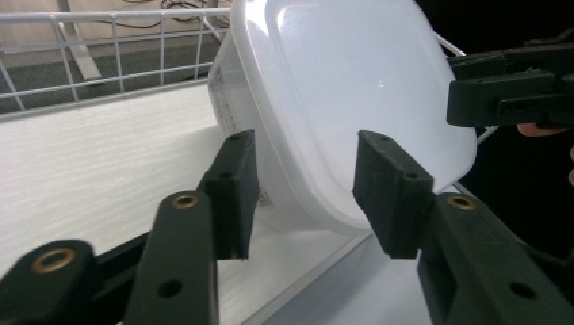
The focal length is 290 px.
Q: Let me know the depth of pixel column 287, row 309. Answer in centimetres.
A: I'd say 32.8 cm.
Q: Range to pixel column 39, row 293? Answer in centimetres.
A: I'd say 5.1 cm.
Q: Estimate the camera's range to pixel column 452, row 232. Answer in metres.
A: Close to 0.066 m.
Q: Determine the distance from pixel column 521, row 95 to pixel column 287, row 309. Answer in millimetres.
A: Just about 295 mm.
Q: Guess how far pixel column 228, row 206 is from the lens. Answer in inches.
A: Pixel column 228, row 206 sits about 3.2 in away.
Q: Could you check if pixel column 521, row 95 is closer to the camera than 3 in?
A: no
